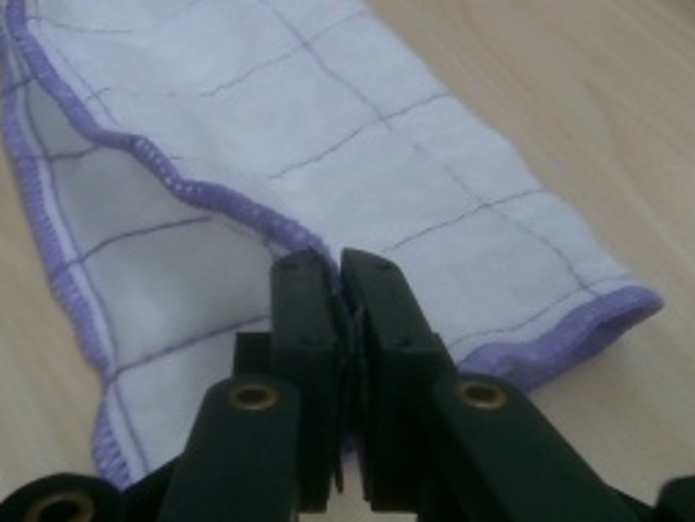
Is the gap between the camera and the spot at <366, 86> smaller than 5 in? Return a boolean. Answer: false
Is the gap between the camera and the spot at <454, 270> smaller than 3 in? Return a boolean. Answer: false
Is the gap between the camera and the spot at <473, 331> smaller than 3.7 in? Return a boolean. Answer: false
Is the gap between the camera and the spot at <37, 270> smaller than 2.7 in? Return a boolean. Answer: false
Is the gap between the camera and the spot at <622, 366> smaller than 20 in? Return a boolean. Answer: true
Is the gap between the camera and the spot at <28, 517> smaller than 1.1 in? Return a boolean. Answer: false
